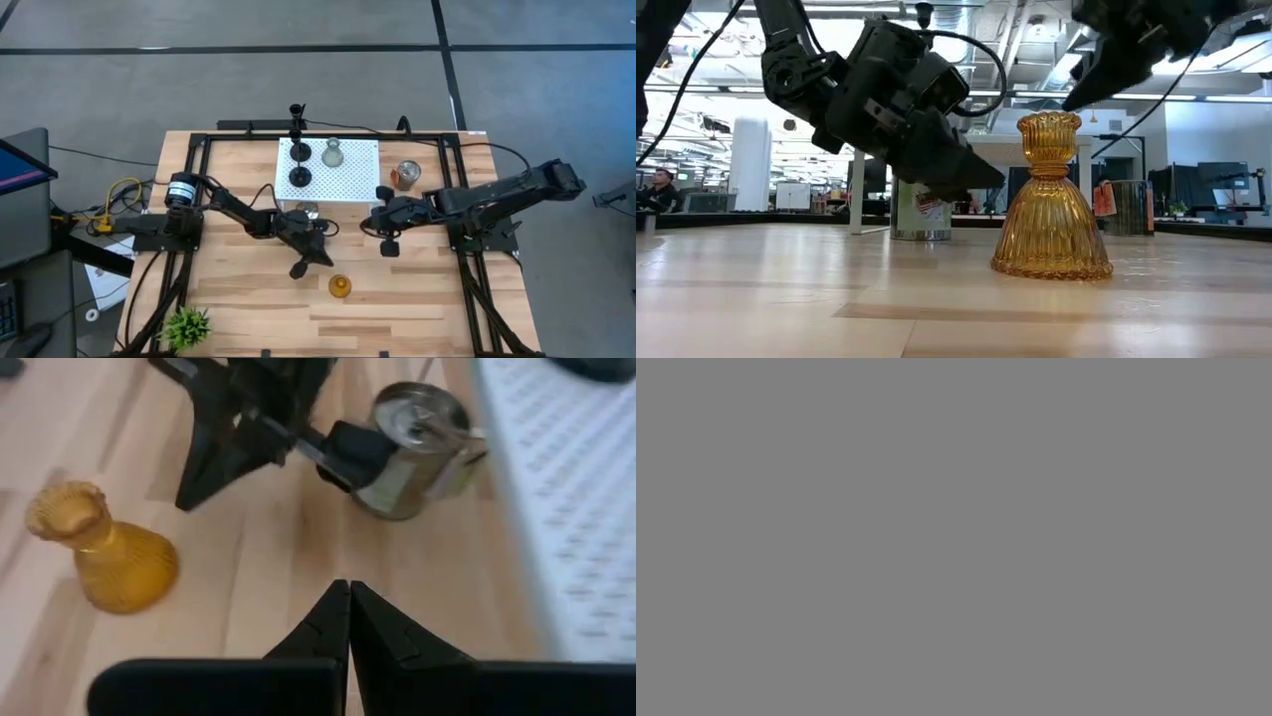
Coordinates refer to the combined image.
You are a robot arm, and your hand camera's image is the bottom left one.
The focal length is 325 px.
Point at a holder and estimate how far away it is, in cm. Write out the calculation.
Pixel: (100, 552)
Edge pixels: (34, 500), (163, 596)
Span in pixels = √((163 − 34)² + (596 − 500)²) = 161 px
Actual span ≈ 9.8 cm
Depth = focal length × actual span ÷ span in pixels = 325 × 9.8 ÷ 161 = 19.8 cm
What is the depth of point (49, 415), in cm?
31.2
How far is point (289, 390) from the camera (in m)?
0.19
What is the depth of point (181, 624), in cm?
23.4
